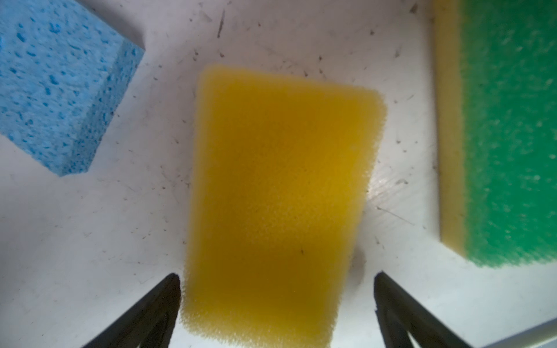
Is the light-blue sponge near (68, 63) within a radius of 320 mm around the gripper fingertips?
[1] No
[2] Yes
[2] Yes
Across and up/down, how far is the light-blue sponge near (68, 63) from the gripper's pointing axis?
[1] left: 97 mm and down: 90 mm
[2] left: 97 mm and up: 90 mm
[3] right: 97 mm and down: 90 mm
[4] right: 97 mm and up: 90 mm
[2] left: 97 mm and up: 90 mm
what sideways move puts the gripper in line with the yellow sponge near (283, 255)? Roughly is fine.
right: 2 mm
